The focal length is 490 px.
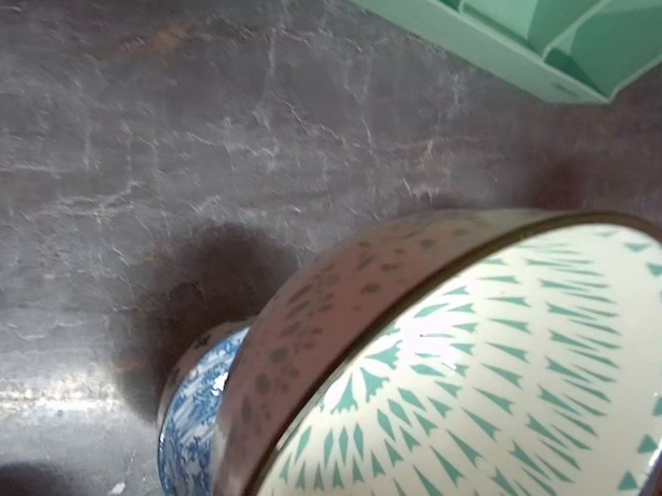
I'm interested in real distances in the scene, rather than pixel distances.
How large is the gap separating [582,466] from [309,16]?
9.50 inches

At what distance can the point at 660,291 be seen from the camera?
0.407 ft

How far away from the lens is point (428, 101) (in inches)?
14.09

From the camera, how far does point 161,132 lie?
251mm

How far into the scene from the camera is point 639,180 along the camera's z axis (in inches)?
21.06

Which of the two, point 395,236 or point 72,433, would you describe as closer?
point 395,236

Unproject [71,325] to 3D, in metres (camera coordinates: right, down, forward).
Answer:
(-0.138, 0.039, 0.241)

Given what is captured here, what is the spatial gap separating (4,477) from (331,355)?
25.6 cm

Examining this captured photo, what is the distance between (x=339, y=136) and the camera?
0.320m

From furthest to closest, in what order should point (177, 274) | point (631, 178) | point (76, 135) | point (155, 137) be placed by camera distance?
point (631, 178)
point (177, 274)
point (155, 137)
point (76, 135)

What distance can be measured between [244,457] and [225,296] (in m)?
0.223

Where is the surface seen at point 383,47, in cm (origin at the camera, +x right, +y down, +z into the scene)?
(2.9, -11.7, 32.6)

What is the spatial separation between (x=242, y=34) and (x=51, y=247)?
148 millimetres

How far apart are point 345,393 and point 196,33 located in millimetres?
191

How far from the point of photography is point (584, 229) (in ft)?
0.348

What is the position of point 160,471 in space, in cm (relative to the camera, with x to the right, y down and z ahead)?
(-8.3, 10.2, 22.9)

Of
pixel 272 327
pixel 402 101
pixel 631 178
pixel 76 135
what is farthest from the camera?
pixel 631 178

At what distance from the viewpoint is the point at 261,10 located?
27.1cm

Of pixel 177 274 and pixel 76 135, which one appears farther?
pixel 177 274

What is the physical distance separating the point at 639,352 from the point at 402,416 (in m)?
0.062

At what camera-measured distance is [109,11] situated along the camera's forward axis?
0.224 metres

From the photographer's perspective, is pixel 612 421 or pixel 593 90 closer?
pixel 612 421

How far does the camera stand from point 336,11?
300 mm
